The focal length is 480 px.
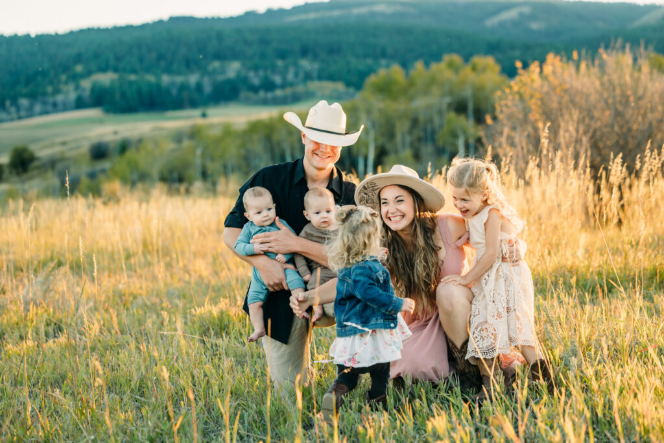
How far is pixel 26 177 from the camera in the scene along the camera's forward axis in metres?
73.1

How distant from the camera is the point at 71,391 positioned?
3123mm

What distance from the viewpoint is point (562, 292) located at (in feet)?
12.8

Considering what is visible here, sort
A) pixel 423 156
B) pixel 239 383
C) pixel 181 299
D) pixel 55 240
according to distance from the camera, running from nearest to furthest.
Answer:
pixel 239 383 → pixel 181 299 → pixel 55 240 → pixel 423 156

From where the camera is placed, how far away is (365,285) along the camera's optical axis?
248 centimetres

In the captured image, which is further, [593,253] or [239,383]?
[593,253]

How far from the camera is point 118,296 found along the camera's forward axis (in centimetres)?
532

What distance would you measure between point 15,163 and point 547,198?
87529 mm

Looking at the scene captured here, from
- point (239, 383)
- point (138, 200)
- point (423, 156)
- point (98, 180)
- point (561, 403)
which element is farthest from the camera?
point (98, 180)

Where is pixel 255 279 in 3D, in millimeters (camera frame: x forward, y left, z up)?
(3229, 511, -387)

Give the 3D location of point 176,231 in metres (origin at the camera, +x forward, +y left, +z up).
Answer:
(7.81, 2.53, -0.17)

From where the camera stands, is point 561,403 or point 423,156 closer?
point 561,403

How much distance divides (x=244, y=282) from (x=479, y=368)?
334 centimetres

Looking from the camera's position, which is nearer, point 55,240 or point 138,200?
point 55,240

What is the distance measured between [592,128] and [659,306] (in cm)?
587

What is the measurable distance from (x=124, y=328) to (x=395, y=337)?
9.37ft

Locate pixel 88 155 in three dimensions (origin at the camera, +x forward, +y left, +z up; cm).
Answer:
(7656, 3875, 1053)

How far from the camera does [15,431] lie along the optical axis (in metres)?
2.55

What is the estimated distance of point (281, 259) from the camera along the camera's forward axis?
310cm

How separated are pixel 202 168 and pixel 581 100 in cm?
6270

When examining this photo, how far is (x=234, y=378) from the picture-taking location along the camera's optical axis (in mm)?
3176

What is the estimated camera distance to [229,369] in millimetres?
3309

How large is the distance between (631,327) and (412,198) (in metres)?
1.54
